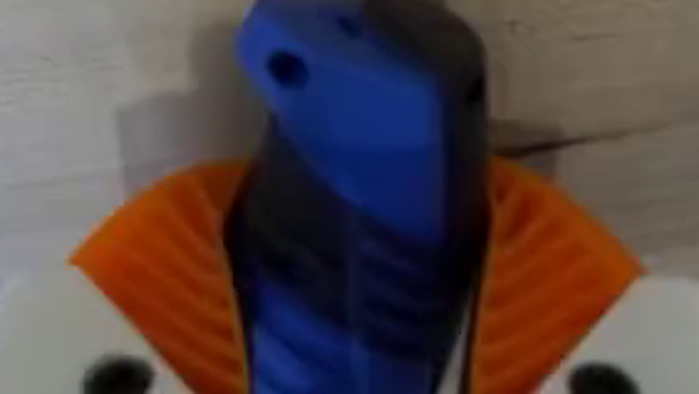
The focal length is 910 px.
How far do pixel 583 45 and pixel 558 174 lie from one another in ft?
0.10

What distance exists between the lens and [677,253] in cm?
21.9

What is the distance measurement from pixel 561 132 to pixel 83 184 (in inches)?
4.22

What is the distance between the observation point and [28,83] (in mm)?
189

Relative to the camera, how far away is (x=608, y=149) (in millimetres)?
202

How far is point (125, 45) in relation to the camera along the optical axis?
0.18 metres

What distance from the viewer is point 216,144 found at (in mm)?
199

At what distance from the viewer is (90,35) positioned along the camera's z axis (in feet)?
0.60

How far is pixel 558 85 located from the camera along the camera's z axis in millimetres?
192

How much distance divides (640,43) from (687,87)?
0.02 m

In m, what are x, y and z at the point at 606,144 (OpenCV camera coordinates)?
(0.057, -0.012, 0.201)

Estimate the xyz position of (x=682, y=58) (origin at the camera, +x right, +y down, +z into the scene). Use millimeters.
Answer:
(69, -29, 189)

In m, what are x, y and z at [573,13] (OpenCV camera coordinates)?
(0.045, -0.037, 0.183)

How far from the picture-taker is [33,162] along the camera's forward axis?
0.20m

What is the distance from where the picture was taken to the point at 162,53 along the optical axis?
18.6cm
